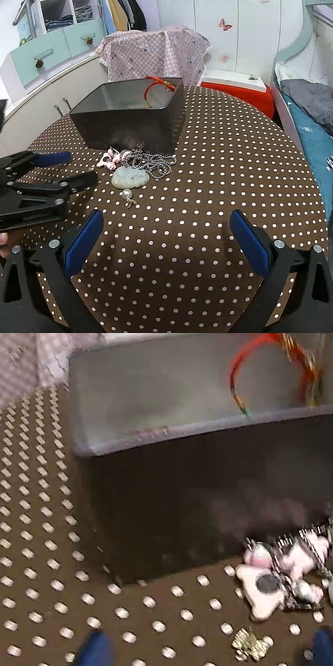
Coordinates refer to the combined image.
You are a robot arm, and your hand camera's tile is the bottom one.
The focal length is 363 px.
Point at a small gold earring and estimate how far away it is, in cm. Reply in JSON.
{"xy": [251, 644], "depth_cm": 12.8}
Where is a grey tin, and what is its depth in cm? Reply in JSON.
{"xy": [244, 484], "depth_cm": 12.4}
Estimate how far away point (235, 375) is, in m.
0.181
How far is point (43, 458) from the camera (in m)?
0.202
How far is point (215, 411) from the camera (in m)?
0.202
